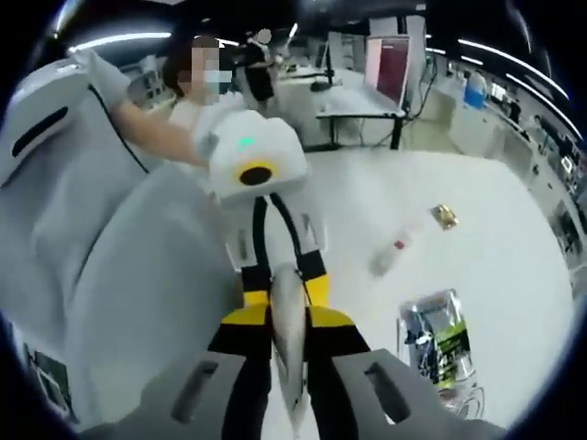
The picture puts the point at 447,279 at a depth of 24.7 cm.
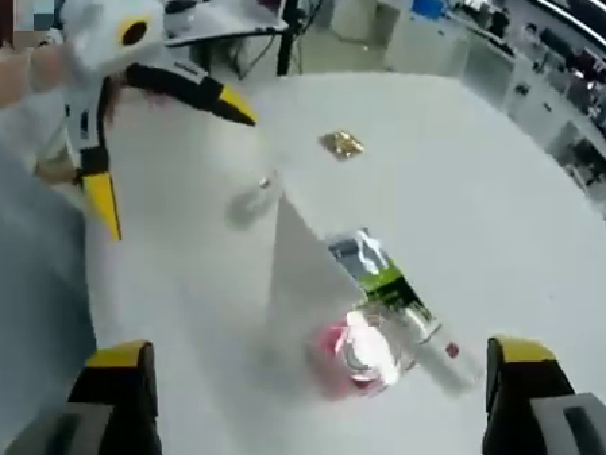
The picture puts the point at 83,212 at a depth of 31.8 cm.
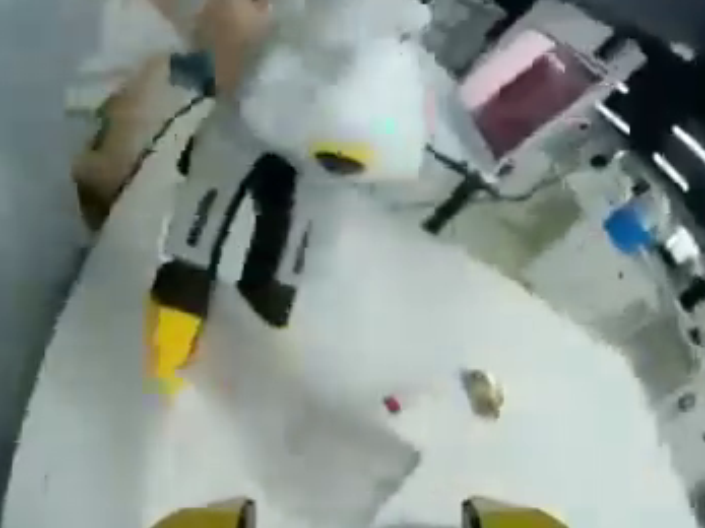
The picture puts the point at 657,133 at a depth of 374.4 cm.
